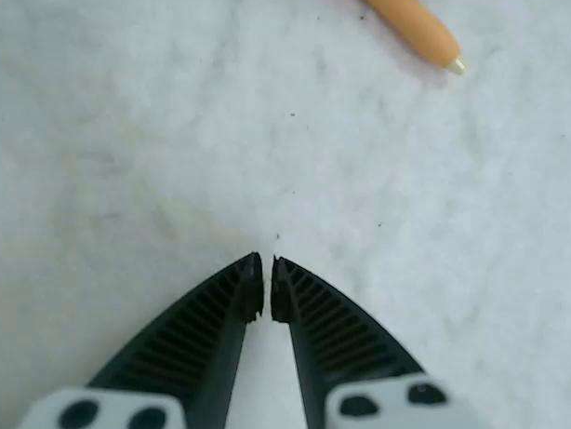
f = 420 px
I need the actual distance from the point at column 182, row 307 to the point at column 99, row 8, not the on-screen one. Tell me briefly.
Around 111 mm.
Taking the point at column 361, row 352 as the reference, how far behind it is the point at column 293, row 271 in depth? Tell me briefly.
The point at column 293, row 271 sits 31 mm further back.
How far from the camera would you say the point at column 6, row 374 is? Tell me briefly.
I'd estimate 136 mm.
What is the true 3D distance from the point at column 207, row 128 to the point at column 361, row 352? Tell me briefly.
That's roughly 94 mm.
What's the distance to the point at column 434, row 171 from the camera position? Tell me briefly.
150 mm or so.
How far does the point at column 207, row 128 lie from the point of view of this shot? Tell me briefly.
I'd say 148 mm.
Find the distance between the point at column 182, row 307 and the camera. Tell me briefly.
Its depth is about 104 mm.
